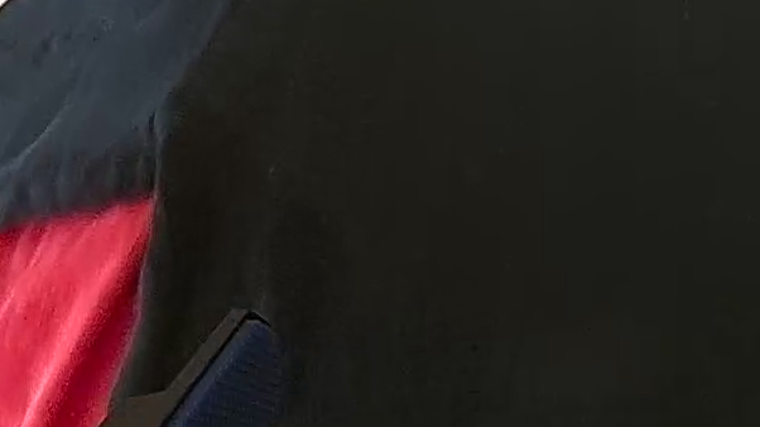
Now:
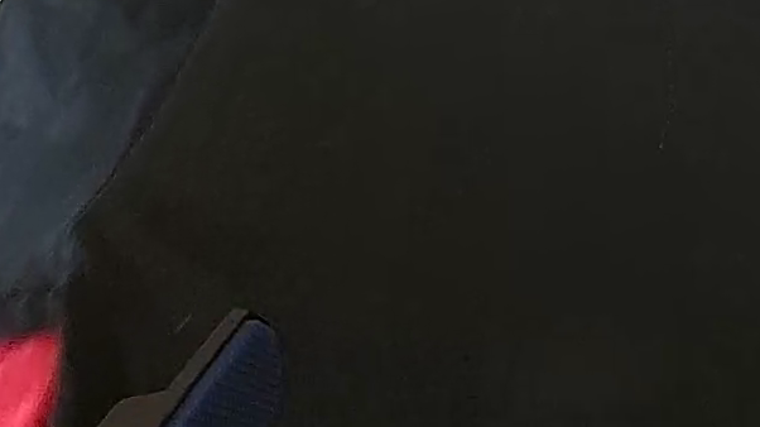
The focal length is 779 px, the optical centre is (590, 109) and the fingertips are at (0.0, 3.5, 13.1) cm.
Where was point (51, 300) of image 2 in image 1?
[143, 165]
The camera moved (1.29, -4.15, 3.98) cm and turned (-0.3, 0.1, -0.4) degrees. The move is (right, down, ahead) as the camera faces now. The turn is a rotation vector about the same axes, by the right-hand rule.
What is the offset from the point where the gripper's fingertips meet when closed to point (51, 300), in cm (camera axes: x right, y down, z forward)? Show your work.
Match in image 1: (143, 165)
Lens distortion: too large to triangulate
Estimated depth ≈ 19.6 cm
Right of the camera ≈ -16.9 cm
Down from the camera ≈ 6.0 cm
Offset = (right, down, depth) − fingertips = (-16.9, 6.0, 19.6) − (0.0, 3.5, 13.1) = (-16.9, 2.5, 6.5) cm
Between the fingers? no
